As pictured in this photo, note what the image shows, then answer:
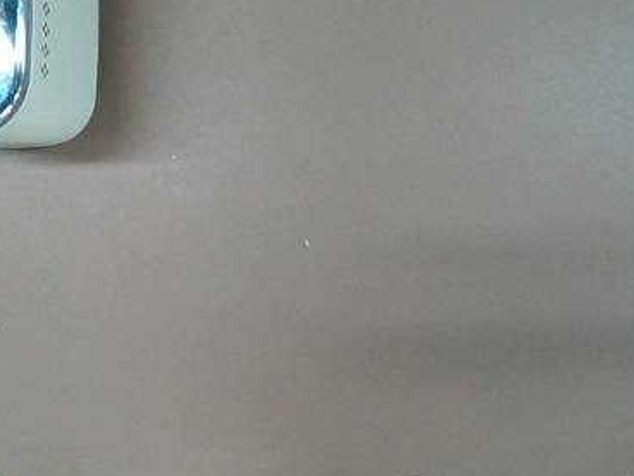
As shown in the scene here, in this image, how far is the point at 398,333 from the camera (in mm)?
608

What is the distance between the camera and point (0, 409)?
59.9 centimetres

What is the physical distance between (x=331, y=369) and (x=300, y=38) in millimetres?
292

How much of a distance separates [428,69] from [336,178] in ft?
0.389

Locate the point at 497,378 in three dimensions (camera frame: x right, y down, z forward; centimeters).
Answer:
(16.1, 12.7, 61.6)

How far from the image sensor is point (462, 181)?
1.956 ft

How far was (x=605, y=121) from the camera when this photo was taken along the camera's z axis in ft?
1.957

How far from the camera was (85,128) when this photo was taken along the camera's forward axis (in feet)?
1.887

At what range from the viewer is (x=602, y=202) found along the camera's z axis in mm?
604

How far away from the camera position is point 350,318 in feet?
1.984

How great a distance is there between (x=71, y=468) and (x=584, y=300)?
1.631ft

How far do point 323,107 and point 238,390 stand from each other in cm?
26.5

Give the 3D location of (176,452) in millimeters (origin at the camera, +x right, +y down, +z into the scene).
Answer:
(-132, 203, 611)

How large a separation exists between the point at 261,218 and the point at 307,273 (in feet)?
0.211

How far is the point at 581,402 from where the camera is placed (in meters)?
0.622

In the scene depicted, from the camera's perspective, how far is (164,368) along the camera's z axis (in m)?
0.602

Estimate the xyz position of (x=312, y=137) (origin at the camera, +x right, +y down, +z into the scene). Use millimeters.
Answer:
(-5, -87, 586)

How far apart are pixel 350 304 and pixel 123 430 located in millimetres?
244
